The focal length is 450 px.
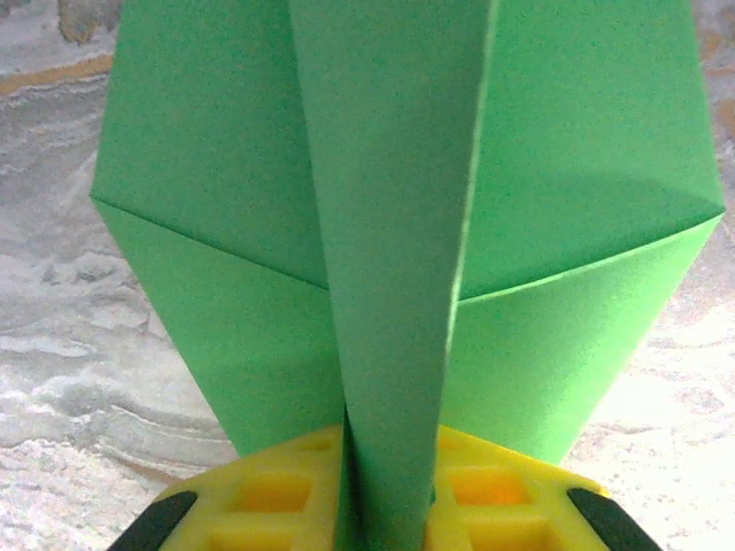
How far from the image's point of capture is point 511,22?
0.069 metres

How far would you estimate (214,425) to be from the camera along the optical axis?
9.1cm

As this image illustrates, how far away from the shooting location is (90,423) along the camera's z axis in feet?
0.292

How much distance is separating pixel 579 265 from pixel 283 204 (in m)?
0.052

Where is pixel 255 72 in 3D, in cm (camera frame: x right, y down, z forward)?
(-1.9, -3.3, 7.2)

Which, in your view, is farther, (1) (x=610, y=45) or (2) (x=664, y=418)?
(2) (x=664, y=418)

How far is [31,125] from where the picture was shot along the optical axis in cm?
7.6

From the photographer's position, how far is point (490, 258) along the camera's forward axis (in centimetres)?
7.7

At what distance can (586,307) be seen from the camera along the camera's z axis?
0.080 meters

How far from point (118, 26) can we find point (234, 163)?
29 mm

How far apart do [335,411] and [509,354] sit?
0.111 feet

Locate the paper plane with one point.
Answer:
(391, 230)

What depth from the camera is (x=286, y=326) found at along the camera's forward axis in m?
0.081

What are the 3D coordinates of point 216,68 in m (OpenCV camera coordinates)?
(-0.025, -0.034, 0.073)

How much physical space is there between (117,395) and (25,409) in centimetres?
1.8

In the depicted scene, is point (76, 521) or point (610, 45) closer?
point (610, 45)

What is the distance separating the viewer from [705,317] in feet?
0.299
